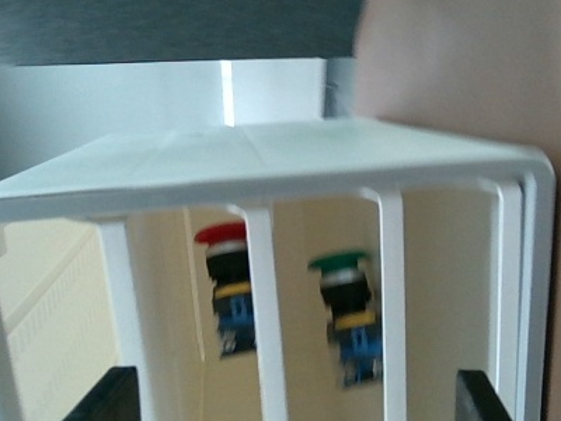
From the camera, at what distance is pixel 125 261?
10.22 inches

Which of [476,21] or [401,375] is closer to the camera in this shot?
[401,375]

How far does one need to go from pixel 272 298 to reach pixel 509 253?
0.429 ft

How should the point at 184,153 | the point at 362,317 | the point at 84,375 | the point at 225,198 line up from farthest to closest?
the point at 84,375 > the point at 184,153 > the point at 362,317 > the point at 225,198

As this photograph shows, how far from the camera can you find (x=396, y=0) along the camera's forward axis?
0.52m

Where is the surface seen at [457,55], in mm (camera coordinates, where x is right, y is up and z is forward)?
(131, 115, 388)

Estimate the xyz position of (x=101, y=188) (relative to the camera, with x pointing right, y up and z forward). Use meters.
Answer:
(-0.079, 0.010, 0.248)

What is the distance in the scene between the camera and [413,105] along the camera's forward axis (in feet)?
1.61

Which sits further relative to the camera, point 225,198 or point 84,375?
point 84,375

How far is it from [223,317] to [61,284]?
114 mm

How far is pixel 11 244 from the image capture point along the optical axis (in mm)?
288

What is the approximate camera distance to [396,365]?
0.962ft

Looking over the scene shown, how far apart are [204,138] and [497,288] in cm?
26.3

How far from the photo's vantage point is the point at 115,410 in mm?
141

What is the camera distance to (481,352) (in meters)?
0.33

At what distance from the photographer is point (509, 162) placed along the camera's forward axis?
26.6cm

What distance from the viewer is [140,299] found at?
26.9cm

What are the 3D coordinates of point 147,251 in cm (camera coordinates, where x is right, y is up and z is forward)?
(-7.0, -2.2, 29.8)

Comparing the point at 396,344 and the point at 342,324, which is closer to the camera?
the point at 396,344

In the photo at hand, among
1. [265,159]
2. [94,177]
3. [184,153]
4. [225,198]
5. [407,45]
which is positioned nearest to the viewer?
[225,198]

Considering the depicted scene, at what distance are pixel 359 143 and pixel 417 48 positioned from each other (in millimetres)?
169

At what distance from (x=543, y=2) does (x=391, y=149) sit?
4.52 inches

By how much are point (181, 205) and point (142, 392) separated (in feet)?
0.30
